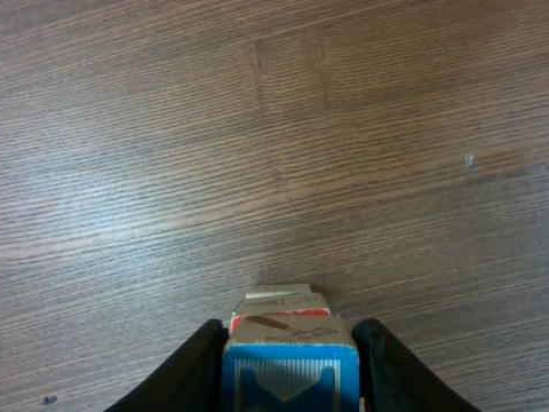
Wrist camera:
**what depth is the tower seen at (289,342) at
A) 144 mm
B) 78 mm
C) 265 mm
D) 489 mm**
B

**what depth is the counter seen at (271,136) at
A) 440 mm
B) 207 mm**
B

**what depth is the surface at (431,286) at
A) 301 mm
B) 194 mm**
B

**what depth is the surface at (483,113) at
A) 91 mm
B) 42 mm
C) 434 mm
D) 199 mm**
D

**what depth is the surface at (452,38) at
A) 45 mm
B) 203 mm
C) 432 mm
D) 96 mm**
B

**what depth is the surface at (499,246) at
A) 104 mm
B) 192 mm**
B

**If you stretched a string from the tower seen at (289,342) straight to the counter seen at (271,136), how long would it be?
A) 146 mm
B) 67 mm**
A

